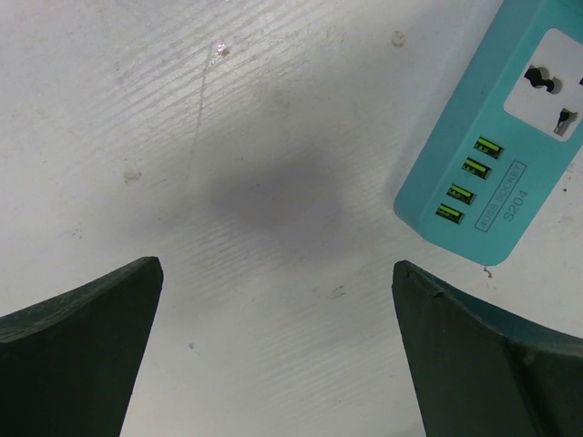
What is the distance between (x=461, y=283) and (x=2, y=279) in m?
0.242

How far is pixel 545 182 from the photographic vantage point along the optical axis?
0.169 metres

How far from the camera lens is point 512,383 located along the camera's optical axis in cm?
6.8

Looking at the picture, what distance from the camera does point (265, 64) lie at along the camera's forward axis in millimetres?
175

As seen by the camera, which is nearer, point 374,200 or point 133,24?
point 133,24

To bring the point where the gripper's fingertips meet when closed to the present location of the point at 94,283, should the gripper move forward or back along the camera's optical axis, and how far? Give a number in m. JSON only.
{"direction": "back", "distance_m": 0.037}

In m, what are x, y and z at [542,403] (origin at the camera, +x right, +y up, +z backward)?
(0.039, -0.029, -0.060)

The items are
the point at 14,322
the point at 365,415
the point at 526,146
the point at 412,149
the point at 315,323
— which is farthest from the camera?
the point at 365,415

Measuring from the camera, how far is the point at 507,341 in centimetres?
7.3

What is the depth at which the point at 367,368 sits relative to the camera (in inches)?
9.07

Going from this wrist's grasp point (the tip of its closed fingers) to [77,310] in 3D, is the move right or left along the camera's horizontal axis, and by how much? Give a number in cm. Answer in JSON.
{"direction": "left", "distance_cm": 4.5}

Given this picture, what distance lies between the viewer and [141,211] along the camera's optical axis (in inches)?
7.56

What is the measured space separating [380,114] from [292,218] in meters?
0.065

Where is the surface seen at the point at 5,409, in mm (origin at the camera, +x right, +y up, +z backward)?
(-51, -34, -69)

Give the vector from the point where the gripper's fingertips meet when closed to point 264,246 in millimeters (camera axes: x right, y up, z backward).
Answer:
(-8, 4, -53)

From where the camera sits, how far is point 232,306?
212 mm

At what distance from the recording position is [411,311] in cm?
12.5

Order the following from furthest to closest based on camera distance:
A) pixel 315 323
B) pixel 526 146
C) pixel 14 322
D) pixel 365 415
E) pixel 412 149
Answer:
pixel 365 415, pixel 315 323, pixel 412 149, pixel 526 146, pixel 14 322

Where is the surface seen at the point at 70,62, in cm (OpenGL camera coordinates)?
(-9.6, 6.8, -17.0)

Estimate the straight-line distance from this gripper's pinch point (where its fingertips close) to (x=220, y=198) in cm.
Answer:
5.9

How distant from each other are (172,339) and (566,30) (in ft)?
0.751

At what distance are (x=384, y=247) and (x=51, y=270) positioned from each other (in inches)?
6.77

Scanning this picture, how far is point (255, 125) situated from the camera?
183mm

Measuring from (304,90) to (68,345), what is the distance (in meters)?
0.139

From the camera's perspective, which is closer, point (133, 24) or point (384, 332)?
point (133, 24)

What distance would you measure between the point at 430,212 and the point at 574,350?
107 mm
